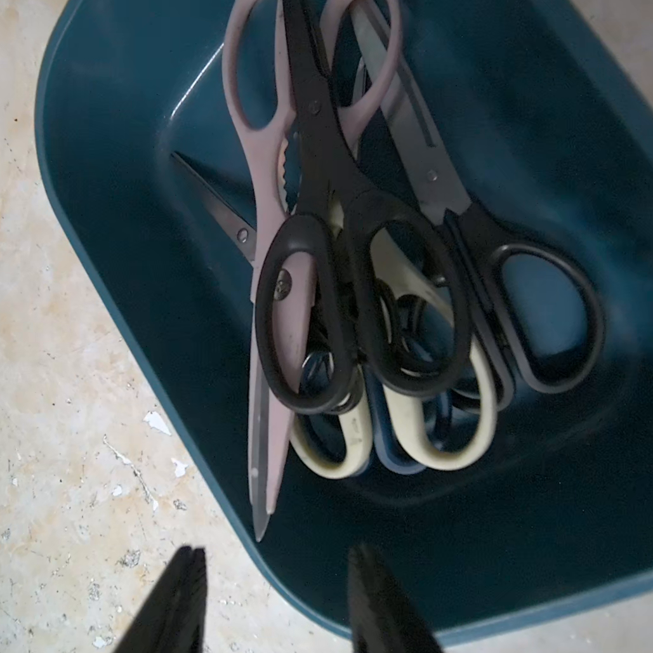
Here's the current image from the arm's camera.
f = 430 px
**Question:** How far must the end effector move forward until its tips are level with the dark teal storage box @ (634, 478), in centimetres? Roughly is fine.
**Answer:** 4

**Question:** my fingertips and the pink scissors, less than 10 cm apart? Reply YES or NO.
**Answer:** YES

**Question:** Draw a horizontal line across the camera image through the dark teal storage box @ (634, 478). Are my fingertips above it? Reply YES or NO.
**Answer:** NO

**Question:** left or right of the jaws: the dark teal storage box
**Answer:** right

